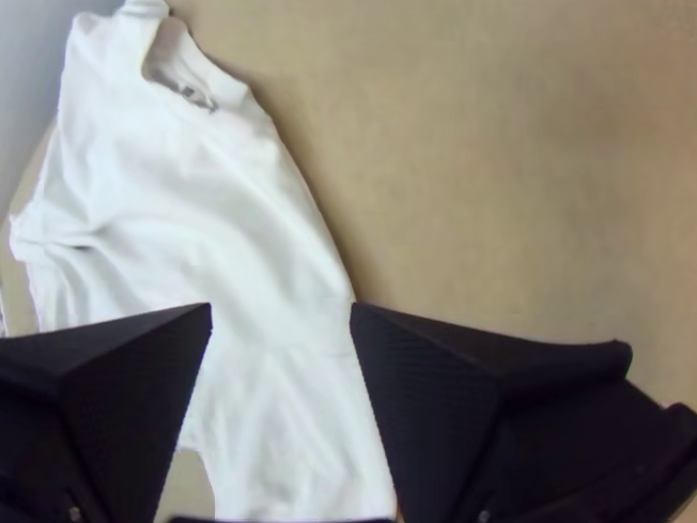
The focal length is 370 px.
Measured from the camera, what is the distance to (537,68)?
0.577ft

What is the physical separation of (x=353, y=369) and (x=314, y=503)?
4.84 inches

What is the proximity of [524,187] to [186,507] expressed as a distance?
0.444 meters

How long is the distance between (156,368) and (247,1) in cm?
31.9

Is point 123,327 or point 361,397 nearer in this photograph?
point 123,327

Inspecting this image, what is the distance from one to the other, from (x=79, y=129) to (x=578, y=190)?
19.20 inches

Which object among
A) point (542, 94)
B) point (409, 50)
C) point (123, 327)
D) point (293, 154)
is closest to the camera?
point (123, 327)

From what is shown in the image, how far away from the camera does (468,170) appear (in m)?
0.201

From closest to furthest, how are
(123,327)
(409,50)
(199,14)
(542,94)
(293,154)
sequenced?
(123,327) → (542,94) → (409,50) → (293,154) → (199,14)

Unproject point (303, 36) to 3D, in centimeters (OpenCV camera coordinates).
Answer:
(-2.9, -16.7, 23.7)

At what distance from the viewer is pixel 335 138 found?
23.3 centimetres

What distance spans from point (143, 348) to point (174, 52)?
0.319 m

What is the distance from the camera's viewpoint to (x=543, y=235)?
0.608ft

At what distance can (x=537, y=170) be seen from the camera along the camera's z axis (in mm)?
184

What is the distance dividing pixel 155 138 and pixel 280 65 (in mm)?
138

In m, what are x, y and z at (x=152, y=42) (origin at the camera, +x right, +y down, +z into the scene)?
(-0.174, -0.200, 0.257)

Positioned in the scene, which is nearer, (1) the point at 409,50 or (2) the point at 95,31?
(1) the point at 409,50

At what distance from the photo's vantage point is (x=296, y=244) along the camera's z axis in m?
0.249

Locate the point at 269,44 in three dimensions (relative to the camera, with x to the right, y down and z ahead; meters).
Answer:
(-0.057, -0.171, 0.249)

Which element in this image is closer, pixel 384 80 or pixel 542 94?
pixel 542 94

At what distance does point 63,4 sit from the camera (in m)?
0.328

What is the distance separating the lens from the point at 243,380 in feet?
0.898

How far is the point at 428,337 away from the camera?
0.068 metres
